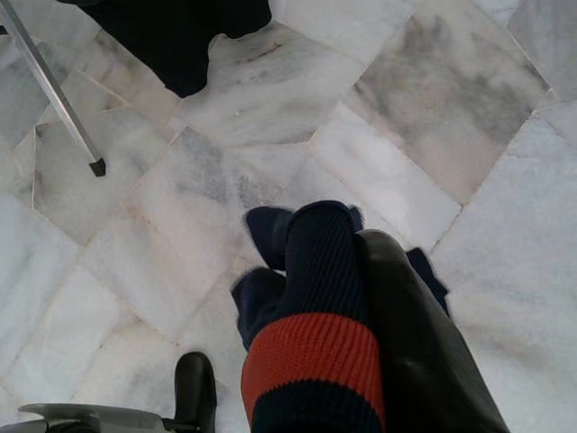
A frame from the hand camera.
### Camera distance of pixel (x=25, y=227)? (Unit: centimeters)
76.1 centimeters.

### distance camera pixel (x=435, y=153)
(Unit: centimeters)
68.0 centimeters.

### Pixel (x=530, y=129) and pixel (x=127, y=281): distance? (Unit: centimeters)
81.0 centimeters.

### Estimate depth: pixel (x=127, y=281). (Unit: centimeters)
69.9 centimeters.

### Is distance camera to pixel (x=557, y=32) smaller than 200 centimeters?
Yes.

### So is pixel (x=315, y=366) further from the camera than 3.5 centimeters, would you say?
Yes.

